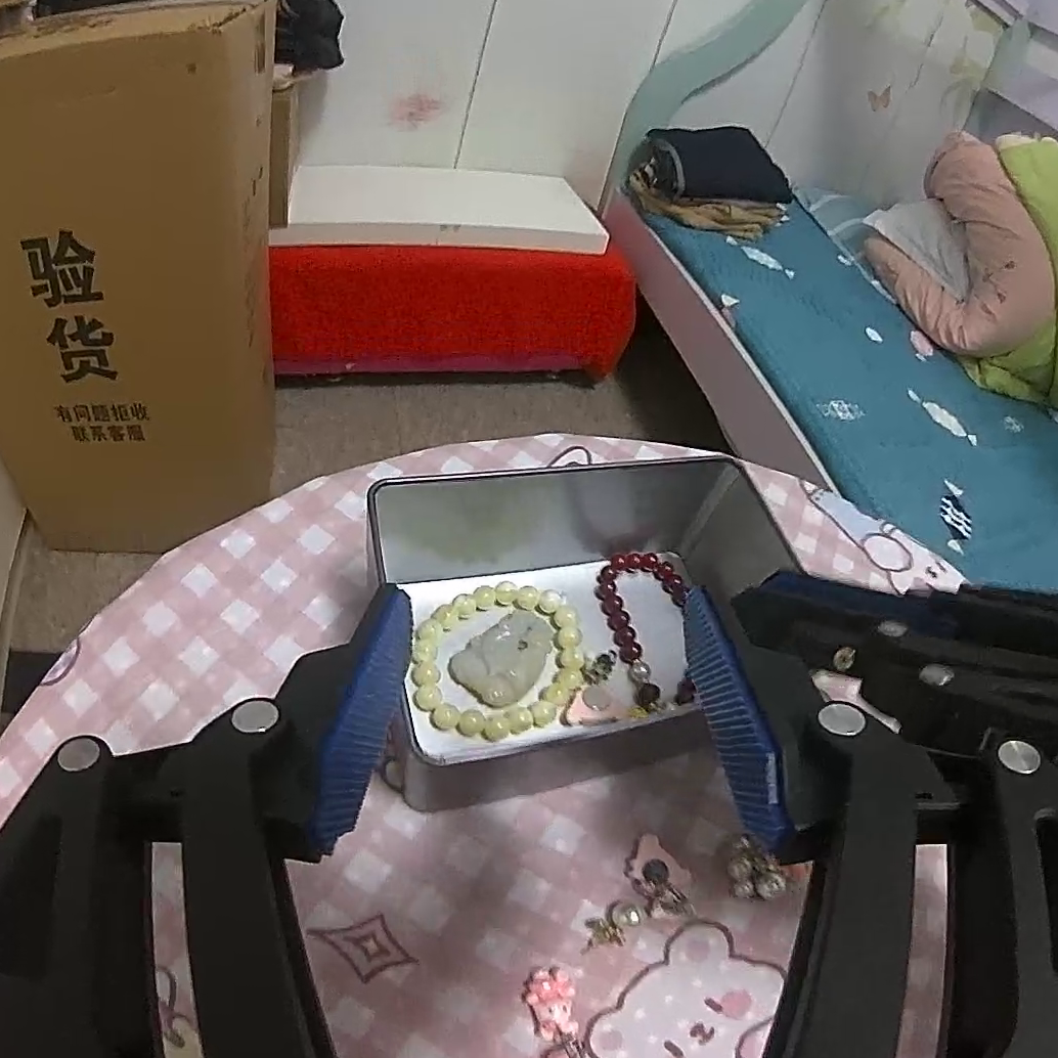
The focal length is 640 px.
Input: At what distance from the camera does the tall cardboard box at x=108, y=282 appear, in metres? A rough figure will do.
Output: I'd estimate 0.60 metres.
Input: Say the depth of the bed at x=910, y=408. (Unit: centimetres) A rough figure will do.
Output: I'd estimate 103 centimetres.
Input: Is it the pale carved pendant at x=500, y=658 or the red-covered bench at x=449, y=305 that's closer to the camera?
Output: The pale carved pendant, I think.
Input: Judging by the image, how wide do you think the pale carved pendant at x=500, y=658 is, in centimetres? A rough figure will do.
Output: 3 centimetres, roughly.
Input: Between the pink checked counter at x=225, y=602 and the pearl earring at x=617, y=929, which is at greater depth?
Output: The pink checked counter.
